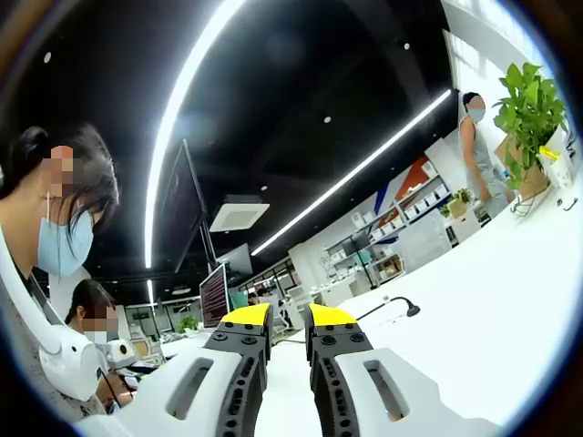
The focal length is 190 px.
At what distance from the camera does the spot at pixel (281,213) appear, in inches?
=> 163.5
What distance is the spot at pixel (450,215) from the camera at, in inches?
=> 82.5
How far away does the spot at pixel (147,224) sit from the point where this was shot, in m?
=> 2.436
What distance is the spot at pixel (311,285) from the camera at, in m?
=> 4.940
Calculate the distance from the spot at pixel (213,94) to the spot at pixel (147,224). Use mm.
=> 2222
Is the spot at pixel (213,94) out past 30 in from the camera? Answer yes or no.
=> Yes.
